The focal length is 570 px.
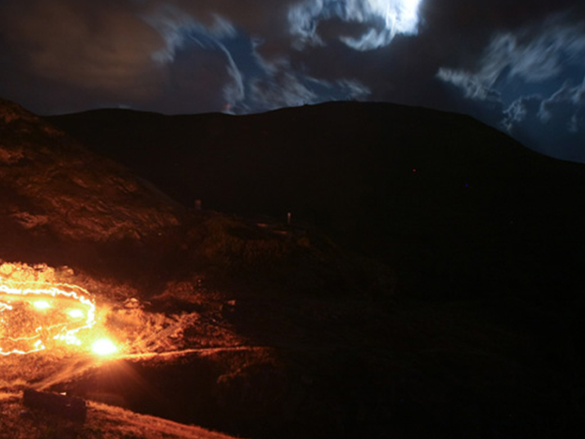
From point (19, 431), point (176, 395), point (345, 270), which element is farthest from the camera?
point (345, 270)

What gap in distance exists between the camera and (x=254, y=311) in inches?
1595

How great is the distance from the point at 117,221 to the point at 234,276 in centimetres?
1236

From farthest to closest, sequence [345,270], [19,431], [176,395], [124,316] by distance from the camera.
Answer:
[345,270]
[124,316]
[176,395]
[19,431]

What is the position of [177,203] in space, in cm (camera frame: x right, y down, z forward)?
(-1269, -172, 6106)

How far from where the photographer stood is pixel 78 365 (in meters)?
30.7

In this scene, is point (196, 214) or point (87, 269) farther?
point (196, 214)

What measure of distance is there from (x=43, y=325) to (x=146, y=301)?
25.7ft

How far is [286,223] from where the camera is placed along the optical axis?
6596 cm

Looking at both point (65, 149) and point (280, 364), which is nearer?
point (280, 364)

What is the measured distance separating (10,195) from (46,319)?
1725 centimetres

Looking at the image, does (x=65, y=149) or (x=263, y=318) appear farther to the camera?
(x=65, y=149)

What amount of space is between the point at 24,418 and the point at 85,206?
107ft

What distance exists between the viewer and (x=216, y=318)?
38302 millimetres

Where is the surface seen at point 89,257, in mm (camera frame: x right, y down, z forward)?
(-16975, 3206, 45650)

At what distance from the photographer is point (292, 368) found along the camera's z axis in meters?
32.2

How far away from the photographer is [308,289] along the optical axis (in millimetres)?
49521

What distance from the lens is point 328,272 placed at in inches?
2063

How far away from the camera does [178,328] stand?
36314 millimetres

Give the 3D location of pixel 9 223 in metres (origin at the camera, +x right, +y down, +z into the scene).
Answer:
(-23.23, 0.38, 43.68)

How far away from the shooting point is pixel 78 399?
21909 mm

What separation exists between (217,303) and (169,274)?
8.16m

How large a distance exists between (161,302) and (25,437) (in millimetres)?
21882
